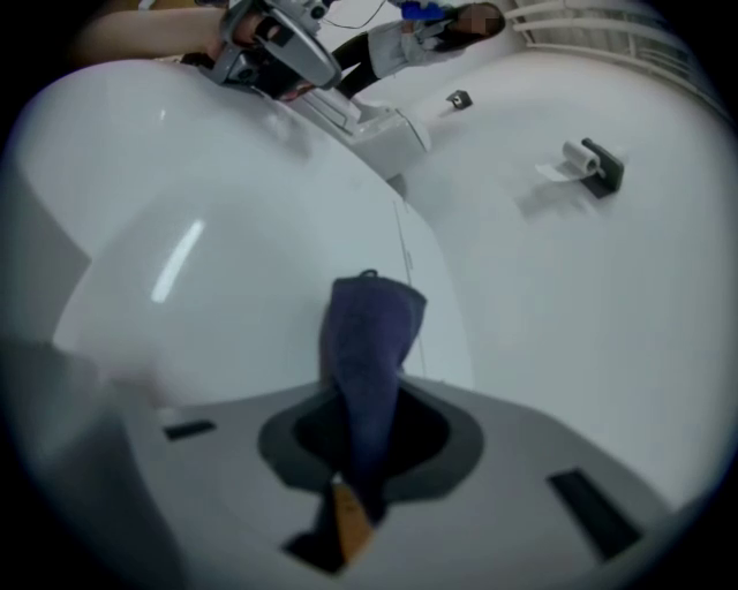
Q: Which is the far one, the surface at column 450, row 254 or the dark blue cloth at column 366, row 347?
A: Farther: the surface at column 450, row 254
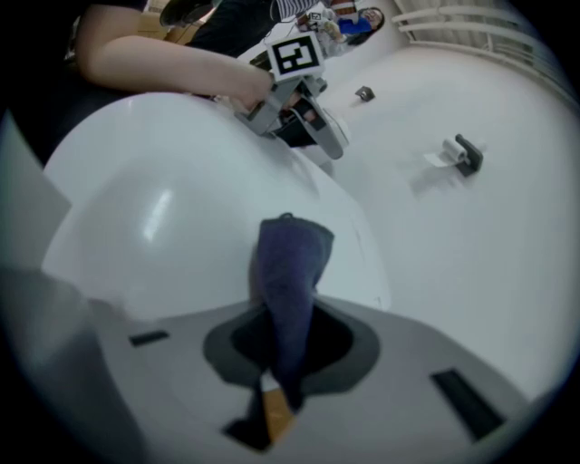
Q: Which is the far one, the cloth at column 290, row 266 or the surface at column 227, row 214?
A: Farther: the surface at column 227, row 214
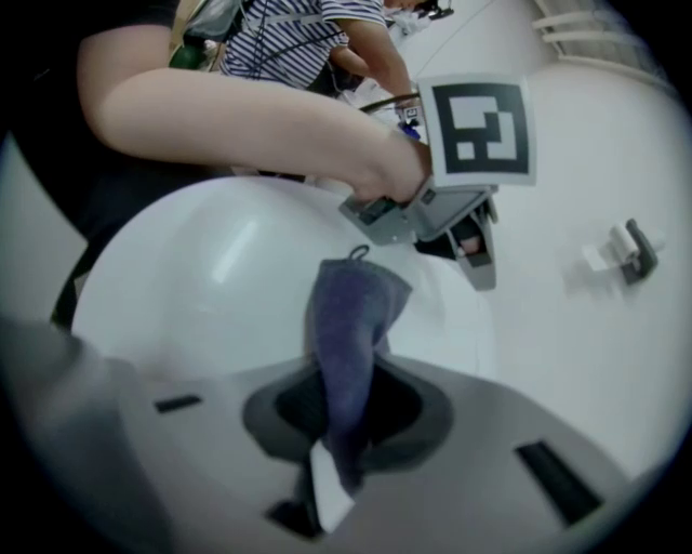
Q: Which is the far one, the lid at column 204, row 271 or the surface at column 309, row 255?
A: Farther: the surface at column 309, row 255
